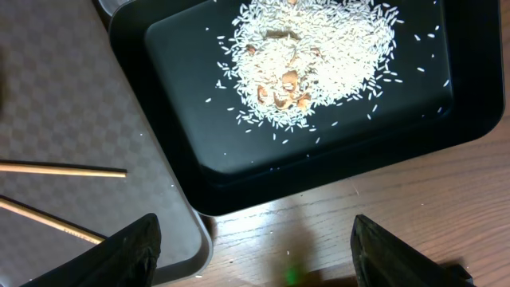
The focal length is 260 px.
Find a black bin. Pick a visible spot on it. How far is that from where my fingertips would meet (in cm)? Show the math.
Where the fingertips would meet: pixel (252, 237), depth ~ 9.5 cm
Black bin: pixel (199, 179), depth ~ 26.6 cm
Ahead = object depth - fingertip depth = 26.6 - 9.5 = 17.1 cm
Right of the fingertips ~ -5.4 cm
Down from the fingertips ~ 0.3 cm
Straight-line distance = sqrt(ahead**2 + right**2 + down**2) = sqrt(17.1**2 + (-5.4)**2 + 0.3**2) = 17.9 cm
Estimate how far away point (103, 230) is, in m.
0.297
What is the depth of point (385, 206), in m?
0.282
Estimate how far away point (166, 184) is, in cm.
27.5
